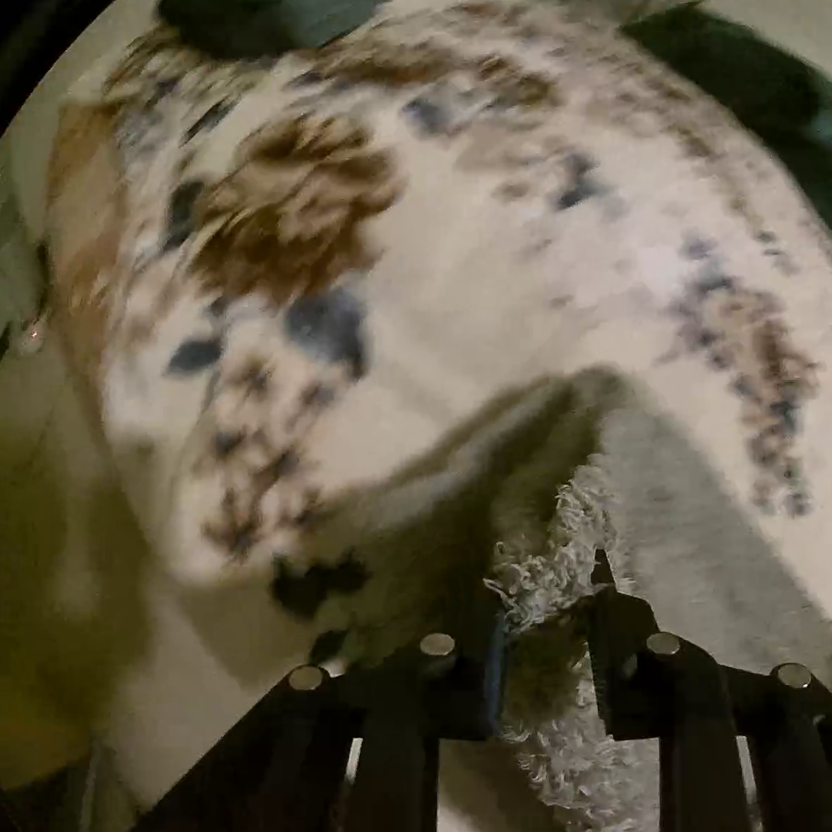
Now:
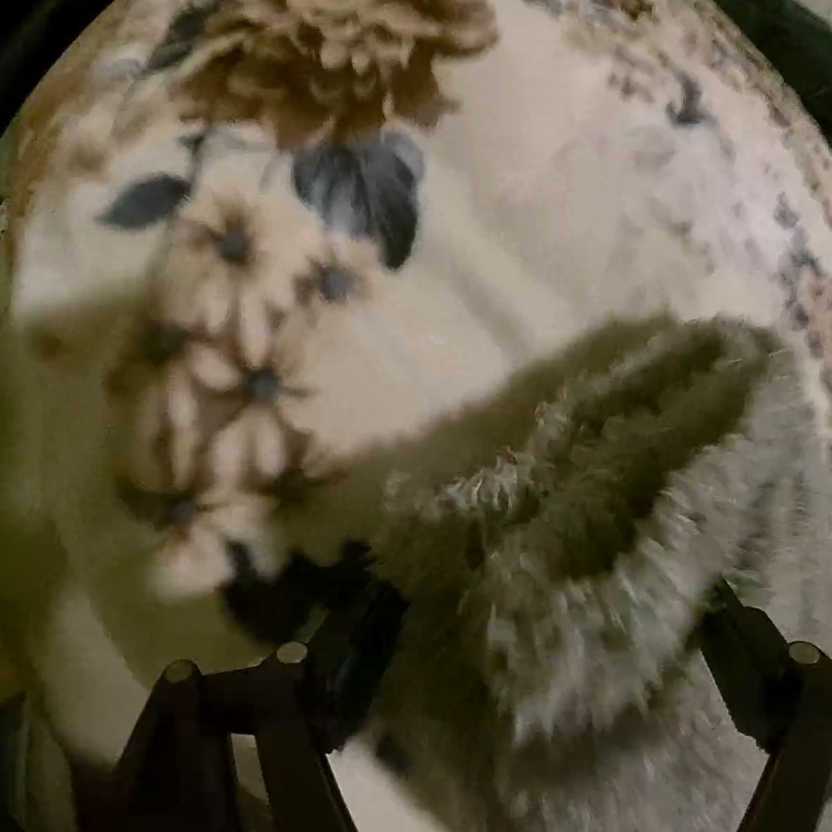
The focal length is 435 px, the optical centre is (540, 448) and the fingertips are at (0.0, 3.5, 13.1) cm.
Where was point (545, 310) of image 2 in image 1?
[461, 392]
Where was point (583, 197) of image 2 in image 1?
[477, 302]
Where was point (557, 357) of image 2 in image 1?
[471, 416]
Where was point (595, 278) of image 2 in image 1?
[494, 360]
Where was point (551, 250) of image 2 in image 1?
[461, 348]
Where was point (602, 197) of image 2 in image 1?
[493, 297]
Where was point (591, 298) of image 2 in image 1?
[492, 376]
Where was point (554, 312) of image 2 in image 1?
[466, 391]
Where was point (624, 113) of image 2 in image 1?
[509, 218]
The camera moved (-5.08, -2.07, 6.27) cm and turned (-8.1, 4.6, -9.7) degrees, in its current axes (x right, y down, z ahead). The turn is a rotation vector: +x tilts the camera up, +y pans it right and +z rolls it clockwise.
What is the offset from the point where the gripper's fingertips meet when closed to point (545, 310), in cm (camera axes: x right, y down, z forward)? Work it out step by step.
Same point in image 1: (461, 392)
Lens distortion: small
With the camera's turn undone = (461, 392) rotated by (8.1, -4.6, 9.7) degrees = (438, 310)
Shift in x = 438 - 545 = -107 px
Pixels from centre = 438 - 540 = -102 px
Depth = (focal length × move right - pixels from centre × move ahead) / shift = (435 × (-5.08) - (-102) × 6.27) / (-107) = (-2209.8 - (-639.54)) / (-107) = -1570.26 / (-107) = 14.7 cm
Right of the camera ≈ 0.1 cm
Down from the camera ≈ -4.9 cm
From the fingertips = (right, down, depth) - fingertips = (0.1, -4.9, 14.7) - (0.0, 3.5, 13.1) = (0.1, -8.4, 1.6) cm
If I closed now, would that point be between the fingertips? no
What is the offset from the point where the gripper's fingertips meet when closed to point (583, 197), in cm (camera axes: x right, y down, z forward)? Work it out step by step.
Same point in image 1: (477, 302)
Lens distortion: too large to triangulate
Depth ≈ 14.5 cm
Right of the camera ≈ 1.6 cm
Down from the camera ≈ -9.5 cm
From the fingertips = (right, down, depth) - fingertips = (1.6, -9.5, 14.5) - (0.0, 3.5, 13.1) = (1.6, -13.0, 1.4) cm
If I closed now, would that point be between the fingertips? no
